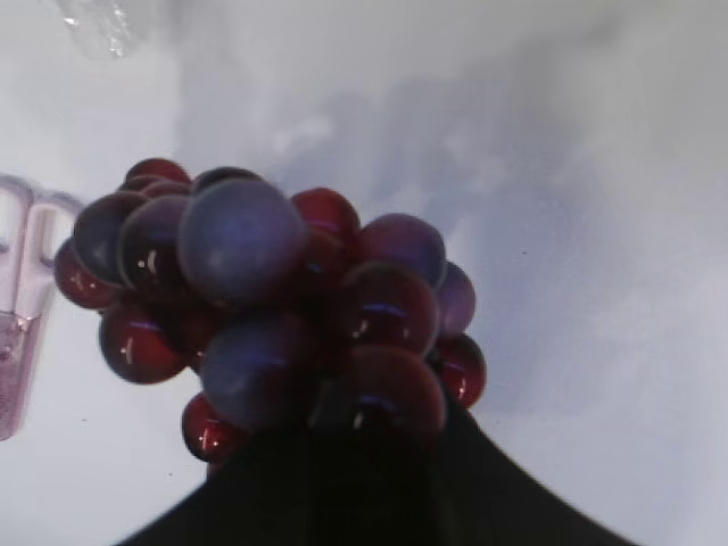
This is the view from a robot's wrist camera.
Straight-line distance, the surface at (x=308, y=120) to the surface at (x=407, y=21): 50 mm.
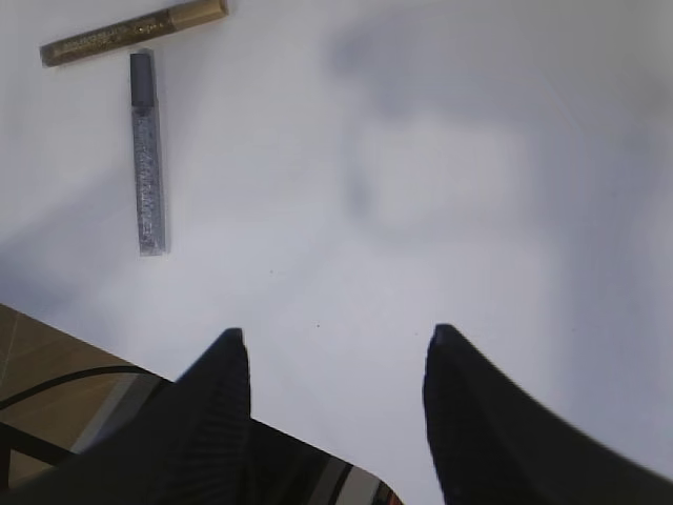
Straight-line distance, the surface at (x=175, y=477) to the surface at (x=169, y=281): 305 mm.
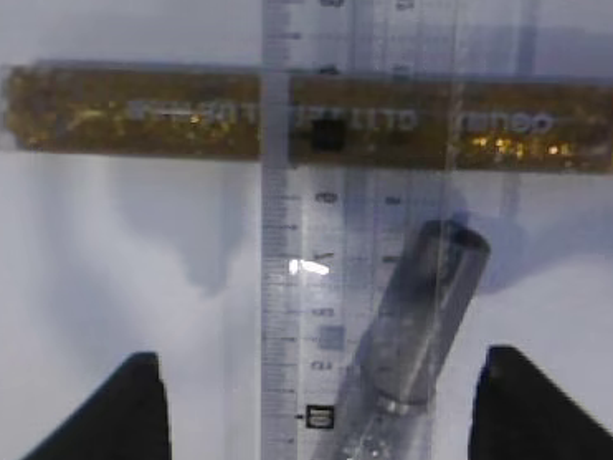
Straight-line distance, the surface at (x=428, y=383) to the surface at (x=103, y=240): 64 mm.
